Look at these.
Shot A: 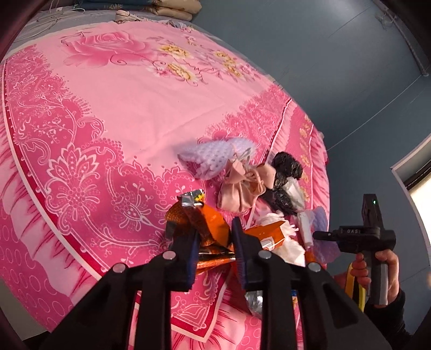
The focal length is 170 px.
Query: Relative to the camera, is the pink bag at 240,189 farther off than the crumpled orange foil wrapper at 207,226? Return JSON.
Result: {"answer": true}
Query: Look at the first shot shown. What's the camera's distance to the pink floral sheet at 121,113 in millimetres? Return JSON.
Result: {"answer_mm": 194}
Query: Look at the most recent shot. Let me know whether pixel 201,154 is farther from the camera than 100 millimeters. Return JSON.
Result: {"answer": true}
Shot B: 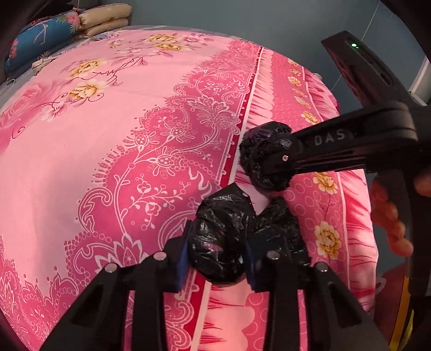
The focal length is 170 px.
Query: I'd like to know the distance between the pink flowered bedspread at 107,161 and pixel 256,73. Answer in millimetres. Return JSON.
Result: {"answer_mm": 402}
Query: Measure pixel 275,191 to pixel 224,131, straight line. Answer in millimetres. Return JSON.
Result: {"answer_mm": 99}
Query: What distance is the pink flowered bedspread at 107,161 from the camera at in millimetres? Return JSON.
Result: {"answer_mm": 148}
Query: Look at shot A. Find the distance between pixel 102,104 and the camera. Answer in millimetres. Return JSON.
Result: {"answer_mm": 180}
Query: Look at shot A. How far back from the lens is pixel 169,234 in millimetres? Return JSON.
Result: {"answer_mm": 121}
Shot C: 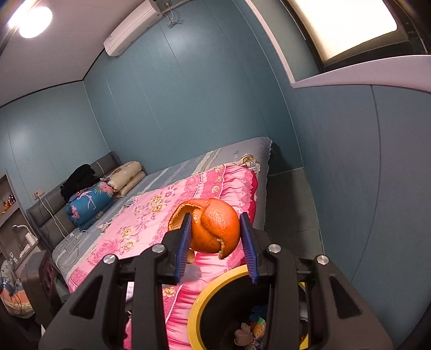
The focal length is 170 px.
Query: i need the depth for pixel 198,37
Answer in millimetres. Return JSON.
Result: {"answer_mm": 1278}
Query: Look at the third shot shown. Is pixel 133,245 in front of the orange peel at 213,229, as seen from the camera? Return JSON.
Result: {"answer": false}
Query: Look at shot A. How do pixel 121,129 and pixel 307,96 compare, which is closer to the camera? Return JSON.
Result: {"answer": "pixel 121,129"}
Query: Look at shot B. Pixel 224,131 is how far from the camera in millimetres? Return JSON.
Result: {"answer_mm": 209}
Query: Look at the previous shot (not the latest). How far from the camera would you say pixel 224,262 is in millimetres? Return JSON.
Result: {"answer_mm": 91}
